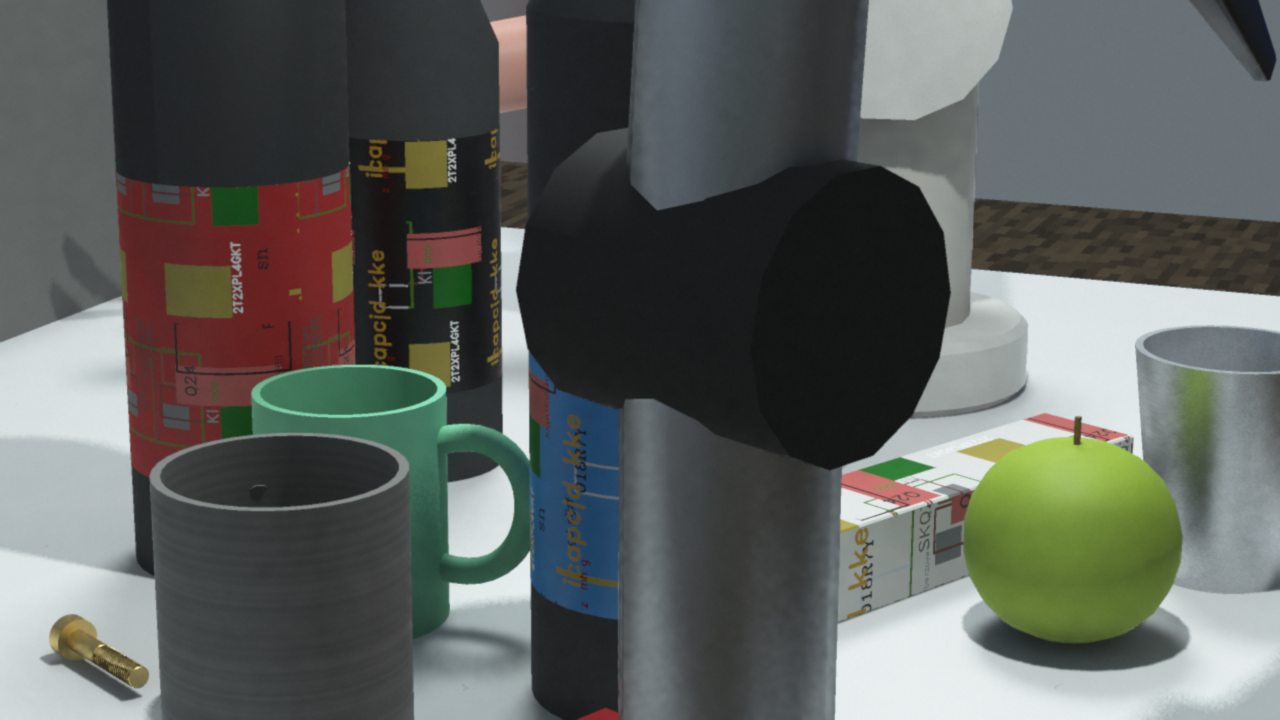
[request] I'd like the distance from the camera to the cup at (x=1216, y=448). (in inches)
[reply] 35.4 in
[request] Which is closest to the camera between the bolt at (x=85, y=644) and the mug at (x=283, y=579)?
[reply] the mug
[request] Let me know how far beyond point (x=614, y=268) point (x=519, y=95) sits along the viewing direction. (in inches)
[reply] 24.8 in
